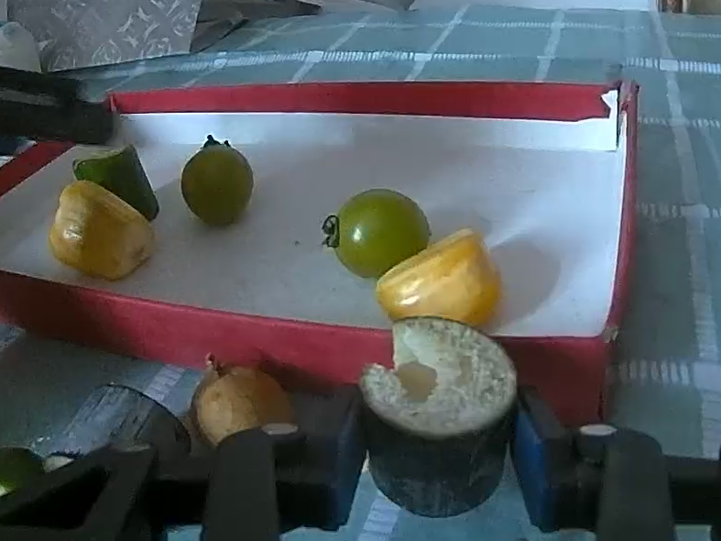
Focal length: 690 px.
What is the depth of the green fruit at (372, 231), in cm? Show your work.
Physical span ≈ 3.5 cm
Edge pixels: (336, 254), (417, 205)
Span in the image = √((417 - 336)² + (254 - 205)²) = 95 px
Distance = focal length × physical span / span in the image = 690 × 3.5 / 95 = 25.4 cm
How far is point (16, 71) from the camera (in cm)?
19.4
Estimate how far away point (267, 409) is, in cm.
18.2
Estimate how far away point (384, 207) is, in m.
0.250
